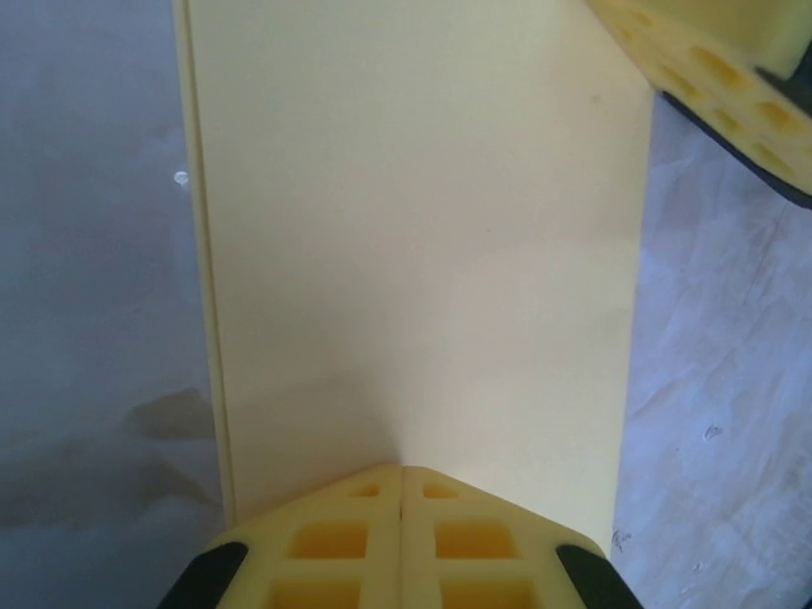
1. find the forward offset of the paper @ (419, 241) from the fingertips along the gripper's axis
10 mm
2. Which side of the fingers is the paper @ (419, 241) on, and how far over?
right: 3 mm
